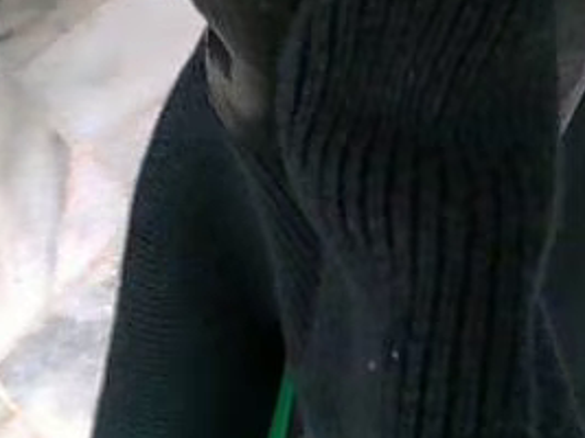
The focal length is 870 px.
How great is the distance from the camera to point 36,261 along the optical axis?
919 mm

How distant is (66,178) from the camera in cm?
90.4

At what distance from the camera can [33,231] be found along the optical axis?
3.015 feet

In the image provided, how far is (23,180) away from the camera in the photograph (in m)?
0.923

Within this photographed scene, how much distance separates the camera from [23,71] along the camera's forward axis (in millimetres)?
919

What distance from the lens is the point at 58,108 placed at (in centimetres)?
90.6

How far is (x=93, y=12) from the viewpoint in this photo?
889 mm

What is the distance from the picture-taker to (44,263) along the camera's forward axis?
91.5 centimetres
